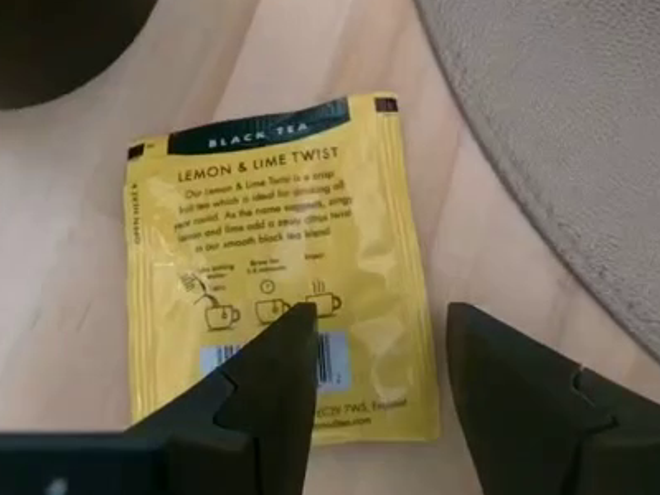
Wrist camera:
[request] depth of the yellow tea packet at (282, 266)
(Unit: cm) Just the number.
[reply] 10.8
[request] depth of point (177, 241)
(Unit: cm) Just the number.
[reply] 11.3
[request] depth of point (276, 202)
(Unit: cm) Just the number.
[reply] 11.1
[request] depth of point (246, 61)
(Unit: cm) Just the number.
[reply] 12.4
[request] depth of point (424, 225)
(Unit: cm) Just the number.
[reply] 11.1
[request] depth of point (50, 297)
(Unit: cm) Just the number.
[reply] 12.2
